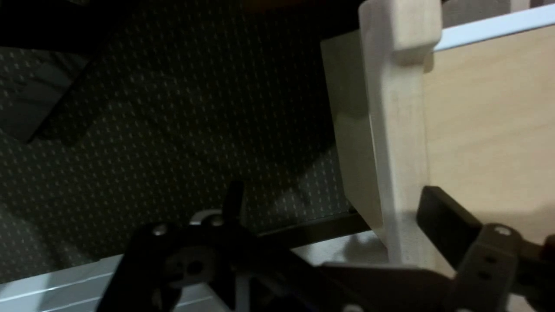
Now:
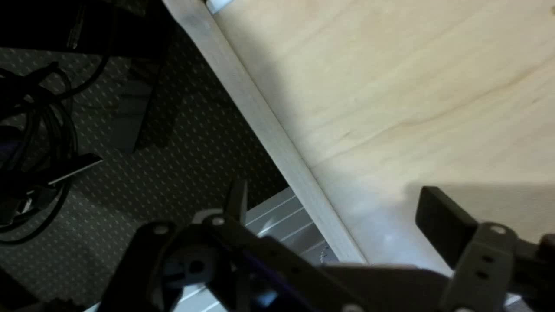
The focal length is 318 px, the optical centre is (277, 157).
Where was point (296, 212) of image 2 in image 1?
hidden
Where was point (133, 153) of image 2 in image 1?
[31, 141]
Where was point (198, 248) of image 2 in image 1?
on the gripper
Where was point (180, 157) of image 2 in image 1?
[86, 163]
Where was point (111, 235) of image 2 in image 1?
out of view
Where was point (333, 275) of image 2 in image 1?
on the gripper
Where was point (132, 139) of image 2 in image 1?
[34, 126]
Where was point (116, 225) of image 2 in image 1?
out of view
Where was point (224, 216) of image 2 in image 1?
on the gripper
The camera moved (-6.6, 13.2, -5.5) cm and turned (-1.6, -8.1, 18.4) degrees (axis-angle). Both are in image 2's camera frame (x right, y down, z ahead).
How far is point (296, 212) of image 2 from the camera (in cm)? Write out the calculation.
Match in image 1: hidden, so can't triangulate
Depth by eye ≈ 70.2 cm
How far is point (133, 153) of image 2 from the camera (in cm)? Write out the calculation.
Match in image 1: (31, 141)
Lens distortion: small
Corrected for the turn = (31, 141) rotated by (1.6, 8.1, -18.4) degrees = (101, 199)
Disparity in y = 199 - 153 = 46 px
Pixels from centre = 199 - 157 = 42 px
Depth = (focal length · move down - pixels from centre · move ahead) / disparity = (318 · 13.2 - 42 · (-5.5)) / 46 = (4197.6 - (-231)) / 46 = 4428.6 / 46 = 96.3 cm
